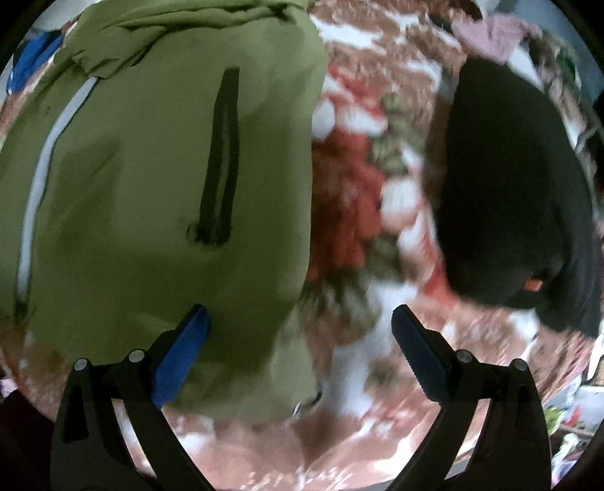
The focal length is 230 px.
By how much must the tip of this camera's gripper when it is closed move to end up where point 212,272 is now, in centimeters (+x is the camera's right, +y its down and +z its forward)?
(-5.7, -1.9, 0.9)

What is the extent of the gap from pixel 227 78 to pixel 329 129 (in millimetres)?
113

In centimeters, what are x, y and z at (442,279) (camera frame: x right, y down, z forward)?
(11.8, 2.9, 16.7)

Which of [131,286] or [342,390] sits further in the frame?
[342,390]

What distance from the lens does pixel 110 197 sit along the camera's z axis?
13.8 centimetres

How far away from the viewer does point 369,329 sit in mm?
166

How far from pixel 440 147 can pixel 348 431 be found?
290mm

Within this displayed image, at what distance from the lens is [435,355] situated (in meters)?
0.070

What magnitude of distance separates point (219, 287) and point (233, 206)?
0.176 ft

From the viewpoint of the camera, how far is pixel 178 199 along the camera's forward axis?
0.145 metres

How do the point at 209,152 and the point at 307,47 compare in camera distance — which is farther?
the point at 307,47

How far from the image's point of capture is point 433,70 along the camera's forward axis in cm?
24.6

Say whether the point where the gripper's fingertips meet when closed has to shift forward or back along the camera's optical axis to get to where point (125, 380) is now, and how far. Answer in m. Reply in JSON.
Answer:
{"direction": "back", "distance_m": 0.080}

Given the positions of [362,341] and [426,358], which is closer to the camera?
[426,358]

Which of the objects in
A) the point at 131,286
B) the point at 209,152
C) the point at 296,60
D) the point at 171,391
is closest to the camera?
the point at 171,391

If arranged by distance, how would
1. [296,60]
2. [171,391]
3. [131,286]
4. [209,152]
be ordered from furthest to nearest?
[296,60]
[209,152]
[131,286]
[171,391]

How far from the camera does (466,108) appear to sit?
171 millimetres

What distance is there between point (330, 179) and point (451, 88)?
28.7 cm

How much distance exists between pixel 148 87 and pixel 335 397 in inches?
13.49

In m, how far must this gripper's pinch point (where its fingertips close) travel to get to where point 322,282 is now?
0.043

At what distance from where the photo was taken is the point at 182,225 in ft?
0.466

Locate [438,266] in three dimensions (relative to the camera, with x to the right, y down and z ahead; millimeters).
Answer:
(113, 18, 168)

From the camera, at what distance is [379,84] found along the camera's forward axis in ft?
0.694

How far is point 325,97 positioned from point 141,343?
256 mm

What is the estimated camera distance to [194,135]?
15.5 cm

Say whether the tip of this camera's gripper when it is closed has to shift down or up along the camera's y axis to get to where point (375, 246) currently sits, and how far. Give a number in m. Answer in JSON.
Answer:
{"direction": "up", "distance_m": 0.036}

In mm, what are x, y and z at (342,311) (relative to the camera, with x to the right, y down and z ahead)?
(31, 49, 167)
